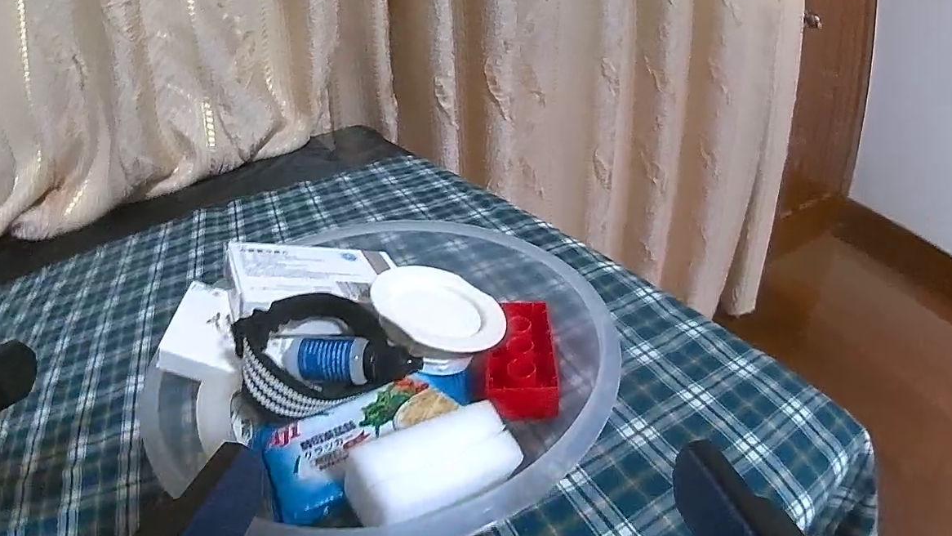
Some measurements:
If someone behind the camera can't find the blue snack packet at column 320, row 462, should I say check to the left or right of the red toy brick at column 522, row 372?
=> Left
After mirroring the image left-to-right, which would appear higher, the red toy brick at column 522, row 372 or the white sponge at column 434, row 462?
=> The red toy brick
If this photo were flipped top-to-bottom, on which side of centre would the blue snack packet at column 320, row 462 be: right or left?
=> Left
